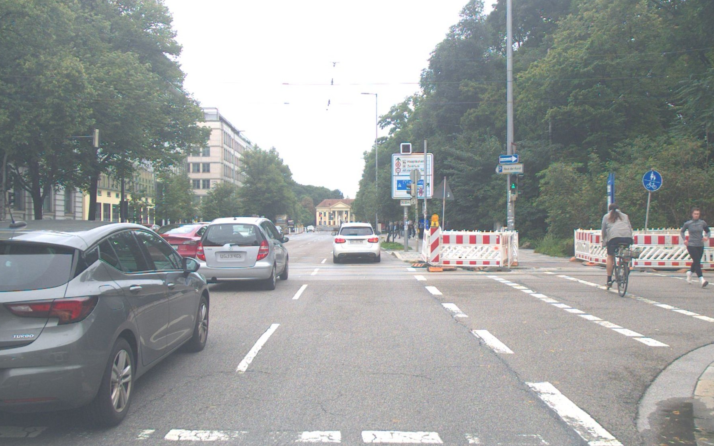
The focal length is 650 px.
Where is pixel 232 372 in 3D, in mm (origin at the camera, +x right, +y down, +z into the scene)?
(-1238, 1422, 6471)

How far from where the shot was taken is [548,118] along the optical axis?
34.6 metres

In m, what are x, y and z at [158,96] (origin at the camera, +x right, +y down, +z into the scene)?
(-12.67, -7.76, 41.56)

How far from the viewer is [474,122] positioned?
43.7 m

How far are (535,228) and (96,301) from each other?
35.8 m

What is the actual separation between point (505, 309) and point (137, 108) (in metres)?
27.2

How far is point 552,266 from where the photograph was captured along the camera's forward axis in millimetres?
20960

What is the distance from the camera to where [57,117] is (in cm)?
2765

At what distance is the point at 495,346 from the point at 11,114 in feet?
83.8

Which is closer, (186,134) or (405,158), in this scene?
(405,158)

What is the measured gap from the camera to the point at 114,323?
4511mm

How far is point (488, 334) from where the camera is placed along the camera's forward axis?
8.80 m

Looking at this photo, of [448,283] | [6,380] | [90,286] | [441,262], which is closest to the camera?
[6,380]

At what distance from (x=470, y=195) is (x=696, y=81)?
1622 centimetres

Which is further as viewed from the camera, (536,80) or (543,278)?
(536,80)

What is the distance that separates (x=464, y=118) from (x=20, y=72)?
27.5 m

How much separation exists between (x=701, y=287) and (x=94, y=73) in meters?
29.9

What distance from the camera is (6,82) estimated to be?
90.0ft

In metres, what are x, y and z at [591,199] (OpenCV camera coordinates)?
(10.05, -0.96, 27.67)

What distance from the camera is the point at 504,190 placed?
3887 cm

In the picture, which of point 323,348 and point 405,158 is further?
point 405,158

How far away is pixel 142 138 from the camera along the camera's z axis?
3676 centimetres

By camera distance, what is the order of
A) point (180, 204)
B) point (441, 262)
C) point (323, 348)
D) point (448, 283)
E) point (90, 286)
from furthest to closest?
1. point (180, 204)
2. point (441, 262)
3. point (448, 283)
4. point (323, 348)
5. point (90, 286)
